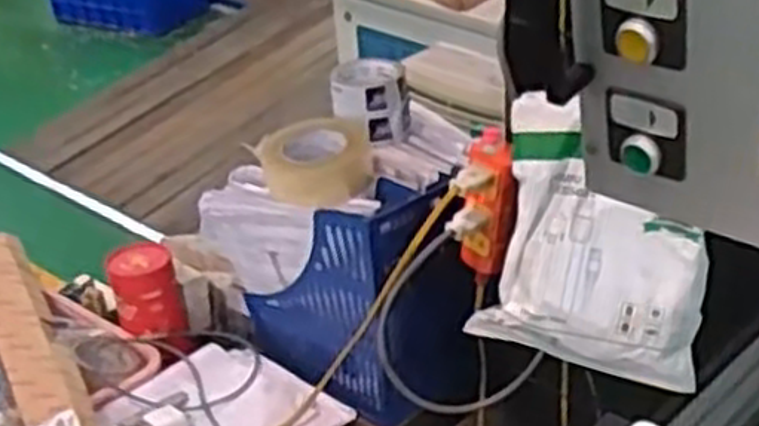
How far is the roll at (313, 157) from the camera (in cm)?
126.7
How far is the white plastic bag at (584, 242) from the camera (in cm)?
102.5
